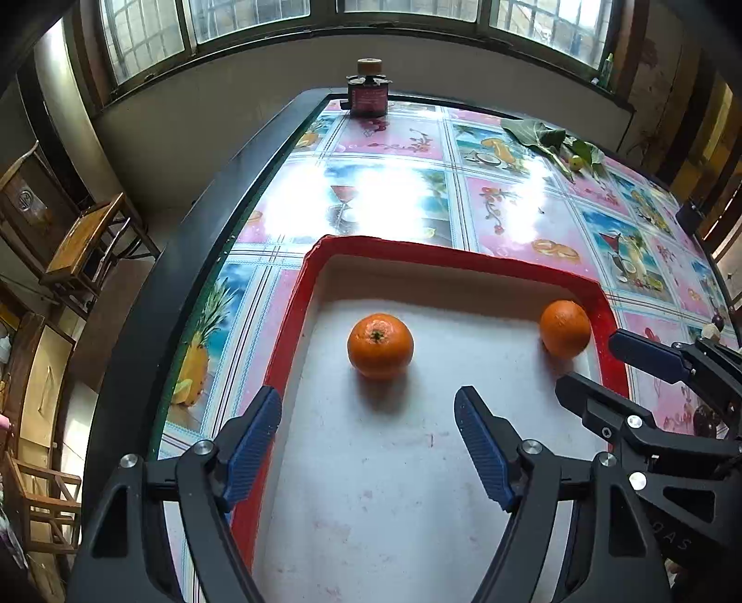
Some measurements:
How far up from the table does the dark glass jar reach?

roughly 7.8 centimetres

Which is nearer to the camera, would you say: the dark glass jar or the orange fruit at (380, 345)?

the orange fruit

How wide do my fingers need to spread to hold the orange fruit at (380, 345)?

roughly 3.3 centimetres

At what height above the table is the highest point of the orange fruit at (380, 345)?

roughly 3.2 centimetres

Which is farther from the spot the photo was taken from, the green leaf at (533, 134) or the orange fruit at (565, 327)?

the green leaf

